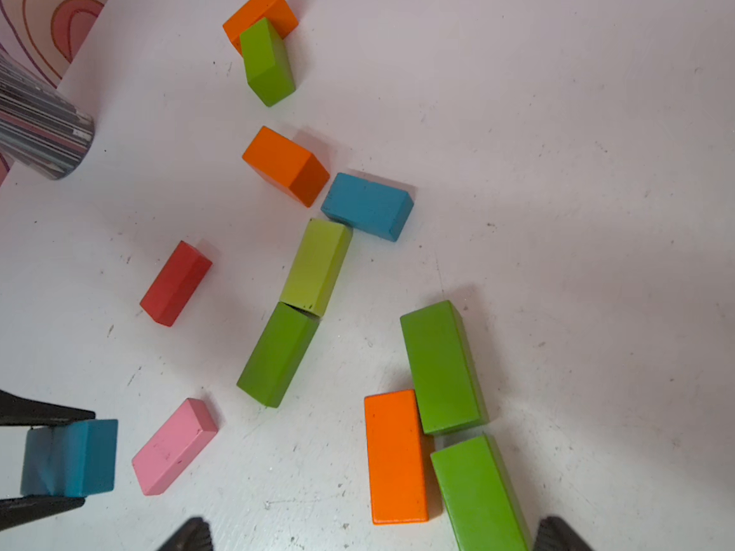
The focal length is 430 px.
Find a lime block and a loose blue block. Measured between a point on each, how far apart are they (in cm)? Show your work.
Lime block: pixel (317, 264), depth: about 29.1 cm
Loose blue block: pixel (368, 207), depth: about 28.9 cm
Gap in the image plane: about 5.0 cm
Depth gap = 29.1 - 28.9 = 0.2 cm
Distance = sqrt(gap in the image plane^2 + depth gap^2) = sqrt(5.0^2 + 0.2^2) = 5.0 cm
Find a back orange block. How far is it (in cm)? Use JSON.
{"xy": [260, 13], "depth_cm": 37.9}
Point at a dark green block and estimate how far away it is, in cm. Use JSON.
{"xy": [279, 353], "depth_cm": 28.1}
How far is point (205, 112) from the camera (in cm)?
41.6
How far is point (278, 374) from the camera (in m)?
0.28
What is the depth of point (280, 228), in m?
0.33
